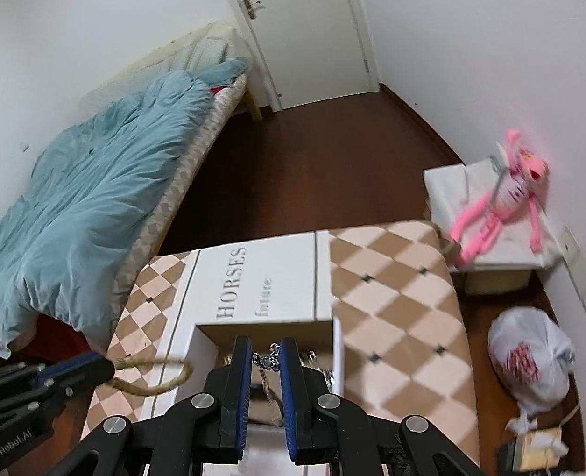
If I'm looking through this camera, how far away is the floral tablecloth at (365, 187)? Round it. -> I don't see any floral tablecloth in this image.
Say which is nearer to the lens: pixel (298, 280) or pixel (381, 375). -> Pixel (381, 375).
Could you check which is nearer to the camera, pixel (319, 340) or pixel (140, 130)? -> Pixel (319, 340).
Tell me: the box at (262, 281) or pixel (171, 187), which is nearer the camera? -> The box at (262, 281).
